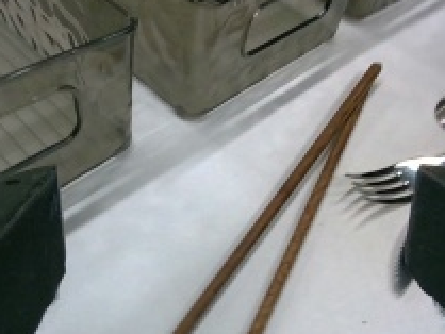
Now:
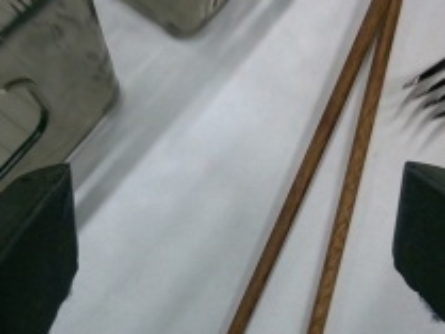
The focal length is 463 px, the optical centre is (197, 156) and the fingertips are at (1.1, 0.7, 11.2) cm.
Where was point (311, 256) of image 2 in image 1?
[258, 284]
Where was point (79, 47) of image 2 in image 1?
[116, 86]
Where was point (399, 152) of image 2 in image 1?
[339, 226]
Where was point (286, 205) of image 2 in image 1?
[243, 241]
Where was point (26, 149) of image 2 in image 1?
[55, 149]
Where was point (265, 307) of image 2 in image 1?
[213, 315]
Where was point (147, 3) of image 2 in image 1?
[167, 90]
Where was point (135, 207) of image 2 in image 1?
[122, 222]
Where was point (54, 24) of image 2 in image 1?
[107, 60]
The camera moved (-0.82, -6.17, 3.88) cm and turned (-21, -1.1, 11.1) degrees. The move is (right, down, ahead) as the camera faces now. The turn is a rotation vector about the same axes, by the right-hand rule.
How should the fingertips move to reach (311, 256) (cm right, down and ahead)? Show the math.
Same point in image 1: (258, 284)
Lens distortion: small
Without the rotation = (258, 284) rotated by (21, 1.1, -11.1) degrees = (272, 98)
Disparity in y = 98 - 256 = -158 px
Pixels from centre = 98 - 156 = -58 px
Depth = (focal length · move down - pixels from centre · move ahead) / disparity = (463 · (-6.17) - (-58) · 3.88) / (-158) = (-2856.71 - (-225.04)) / (-158) = -2631.67 / (-158) = 16.7 cm
Right of the camera = (x - centre x) · depth / focal length = (311 - 197) · 16.7 / 463 = 4.1 cm
Down from the camera = (y - centre y) · depth / focal length = (256 - 156) · 16.7 / 463 = 3.6 cm
Offset = (right, down, depth) - fingertips = (4.1, 3.6, 16.7) - (1.1, 0.7, 11.2) = (3.0, 2.9, 5.5) cm
If I closed now, would that point be between the fingertips? no
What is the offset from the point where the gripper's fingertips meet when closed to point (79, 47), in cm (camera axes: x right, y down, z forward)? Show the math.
Same point in image 1: (116, 86)
Lens distortion: small
Without the rotation = (116, 86) rotated by (21, 1.1, -11.1) degrees = (84, -86)
Disparity in y = -86 - 47 = -133 px
Pixels from centre = -86 - 156 = -242 px
Depth = (focal length · move down - pixels from centre · move ahead) / disparity = (463 · (-6.17) - (-242) · 3.88) / (-133) = (-2856.71 - (-938.96)) / (-133) = -1917.75 / (-133) = 14.4 cm
Right of the camera = (x - centre x) · depth / focal length = (79 - 197) · 14.4 / 463 = -3.7 cm
Down from the camera = (y - centre y) · depth / focal length = (47 - 156) · 14.4 / 463 = -3.4 cm
Offset = (right, down, depth) - fingertips = (-3.7, -3.4, 14.4) - (1.1, 0.7, 11.2) = (-4.8, -4.1, 3.2) cm
If I closed now, would that point be between the fingertips? no
